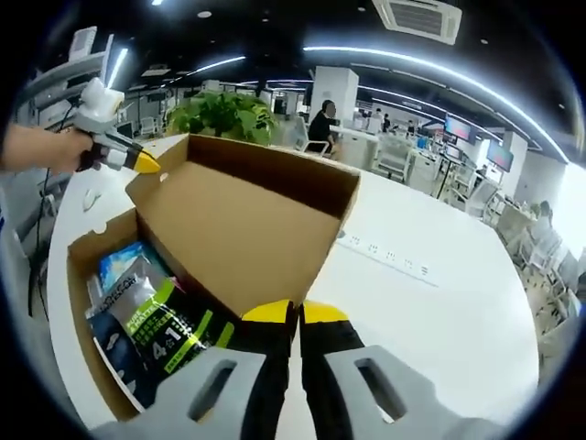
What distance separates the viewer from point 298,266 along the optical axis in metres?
0.169

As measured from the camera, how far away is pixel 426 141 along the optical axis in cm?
391.1

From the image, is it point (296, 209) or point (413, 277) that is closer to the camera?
point (296, 209)

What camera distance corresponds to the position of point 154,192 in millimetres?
256

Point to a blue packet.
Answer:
(124, 266)

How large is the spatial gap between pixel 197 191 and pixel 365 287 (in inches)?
11.64

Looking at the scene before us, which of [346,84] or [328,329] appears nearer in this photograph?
[328,329]

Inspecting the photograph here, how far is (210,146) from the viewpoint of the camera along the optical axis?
0.270 meters

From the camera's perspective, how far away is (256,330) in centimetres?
7.6

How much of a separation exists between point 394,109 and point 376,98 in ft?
2.137

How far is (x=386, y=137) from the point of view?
2540mm

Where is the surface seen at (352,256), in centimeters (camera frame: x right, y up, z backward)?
(11.1, -7.4, -35.0)

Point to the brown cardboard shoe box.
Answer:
(92, 266)

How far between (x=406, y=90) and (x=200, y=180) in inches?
250.22

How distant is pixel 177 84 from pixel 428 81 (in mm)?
7371

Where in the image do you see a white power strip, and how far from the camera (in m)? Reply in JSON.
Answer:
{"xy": [390, 262], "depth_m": 0.340}

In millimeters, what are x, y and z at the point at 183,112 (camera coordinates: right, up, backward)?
(-348, 331, -474)

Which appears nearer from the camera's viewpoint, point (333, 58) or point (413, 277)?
point (413, 277)

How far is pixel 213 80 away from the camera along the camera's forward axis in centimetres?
470.3

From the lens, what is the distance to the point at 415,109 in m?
4.471
